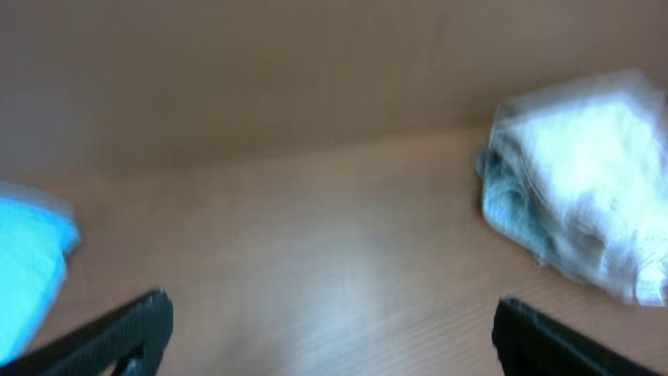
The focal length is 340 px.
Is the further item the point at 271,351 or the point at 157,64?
the point at 271,351

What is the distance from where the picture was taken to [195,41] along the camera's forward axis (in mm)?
325

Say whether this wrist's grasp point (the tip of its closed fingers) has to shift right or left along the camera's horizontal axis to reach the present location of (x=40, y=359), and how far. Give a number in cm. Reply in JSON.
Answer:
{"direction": "left", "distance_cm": 4.9}

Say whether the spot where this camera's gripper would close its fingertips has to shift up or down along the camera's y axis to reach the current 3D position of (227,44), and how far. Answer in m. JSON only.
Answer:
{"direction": "up", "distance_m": 0.179}

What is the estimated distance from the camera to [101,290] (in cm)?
38.3

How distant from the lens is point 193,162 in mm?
468

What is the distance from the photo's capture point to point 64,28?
281mm

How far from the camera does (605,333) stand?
424mm

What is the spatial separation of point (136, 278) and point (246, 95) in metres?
0.253

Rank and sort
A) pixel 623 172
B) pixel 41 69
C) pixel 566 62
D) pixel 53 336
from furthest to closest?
pixel 566 62, pixel 623 172, pixel 53 336, pixel 41 69

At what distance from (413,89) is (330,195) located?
0.202m

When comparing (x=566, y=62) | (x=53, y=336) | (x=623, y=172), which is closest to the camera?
(x=53, y=336)

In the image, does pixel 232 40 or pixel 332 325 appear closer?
pixel 232 40

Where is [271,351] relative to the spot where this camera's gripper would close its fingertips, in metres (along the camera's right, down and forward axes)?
(-0.070, 0.146, 0.280)

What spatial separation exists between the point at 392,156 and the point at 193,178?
0.933 ft

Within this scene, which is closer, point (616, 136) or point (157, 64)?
point (157, 64)

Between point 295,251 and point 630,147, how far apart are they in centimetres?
47.6

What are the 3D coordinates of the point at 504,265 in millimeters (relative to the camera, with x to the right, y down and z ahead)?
(226, 102, 450)

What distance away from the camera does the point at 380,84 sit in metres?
0.471

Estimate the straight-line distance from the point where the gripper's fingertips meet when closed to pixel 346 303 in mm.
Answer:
328

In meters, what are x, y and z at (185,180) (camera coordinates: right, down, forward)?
(-0.202, -0.012, 0.455)

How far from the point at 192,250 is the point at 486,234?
38.8cm

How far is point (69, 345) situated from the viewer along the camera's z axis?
62mm

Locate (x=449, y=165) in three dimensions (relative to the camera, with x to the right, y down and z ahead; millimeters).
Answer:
(172, -36, 512)

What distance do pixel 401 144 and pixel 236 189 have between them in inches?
9.90

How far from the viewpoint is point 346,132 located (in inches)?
20.37

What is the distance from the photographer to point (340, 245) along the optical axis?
1.437 feet
